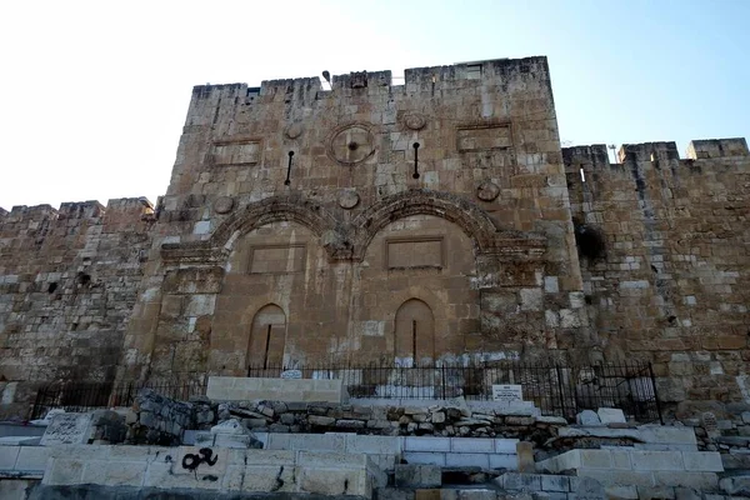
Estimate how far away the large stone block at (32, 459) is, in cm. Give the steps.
Opposite edges: (16, 458), (48, 458)
Physical size ≈ 34.6 cm
Size in the image = 48 − 16 = 32 px
Focal length ≈ 570 px
Distance = focal length × physical size / size in the image = 570 × 34.6 / 32 = 616.3 cm
